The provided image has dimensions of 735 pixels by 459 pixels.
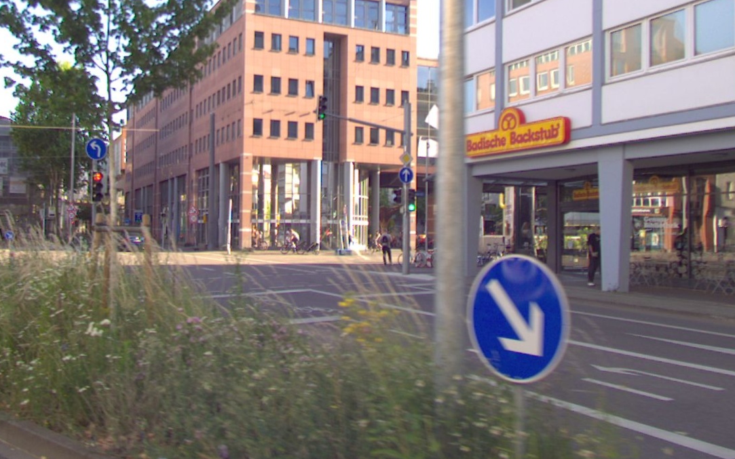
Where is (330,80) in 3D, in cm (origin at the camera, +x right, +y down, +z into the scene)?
(-303, -1151, 5343)

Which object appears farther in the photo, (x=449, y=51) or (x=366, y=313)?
(x=366, y=313)

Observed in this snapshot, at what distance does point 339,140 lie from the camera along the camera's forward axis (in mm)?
53230

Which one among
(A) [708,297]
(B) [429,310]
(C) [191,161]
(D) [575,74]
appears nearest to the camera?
(B) [429,310]

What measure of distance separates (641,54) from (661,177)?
477 centimetres

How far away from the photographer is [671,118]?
16.4 meters

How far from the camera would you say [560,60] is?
19.5 metres

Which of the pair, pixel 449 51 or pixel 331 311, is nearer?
pixel 449 51

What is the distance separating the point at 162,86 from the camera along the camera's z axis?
748cm

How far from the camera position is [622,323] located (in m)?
12.2

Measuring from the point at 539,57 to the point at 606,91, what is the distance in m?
2.88

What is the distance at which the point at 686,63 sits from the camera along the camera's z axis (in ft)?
52.9

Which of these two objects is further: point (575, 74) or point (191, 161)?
point (191, 161)

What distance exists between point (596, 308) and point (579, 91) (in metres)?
6.35

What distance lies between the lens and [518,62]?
21.2 metres

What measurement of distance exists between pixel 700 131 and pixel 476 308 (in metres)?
6.77

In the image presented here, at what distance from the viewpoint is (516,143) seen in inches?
809

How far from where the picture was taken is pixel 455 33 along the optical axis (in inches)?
141

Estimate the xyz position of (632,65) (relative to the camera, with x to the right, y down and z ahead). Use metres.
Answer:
(6.49, -3.98, 17.61)

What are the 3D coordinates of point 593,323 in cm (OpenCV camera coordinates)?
(377, 153, 1210)

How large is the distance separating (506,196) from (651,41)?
1889 centimetres

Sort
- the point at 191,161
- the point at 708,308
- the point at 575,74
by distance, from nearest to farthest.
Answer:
the point at 708,308 → the point at 575,74 → the point at 191,161

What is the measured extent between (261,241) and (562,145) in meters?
33.1
